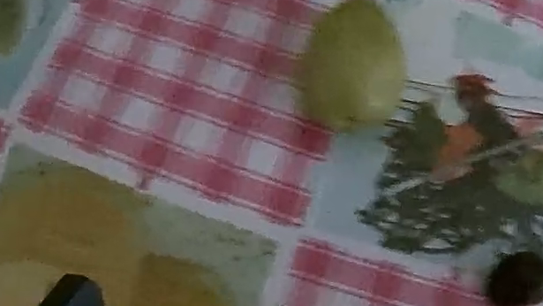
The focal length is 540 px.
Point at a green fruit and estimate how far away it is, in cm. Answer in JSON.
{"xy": [356, 65], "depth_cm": 18.9}
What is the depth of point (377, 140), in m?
0.216
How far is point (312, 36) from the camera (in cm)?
19.8
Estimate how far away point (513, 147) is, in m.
0.222
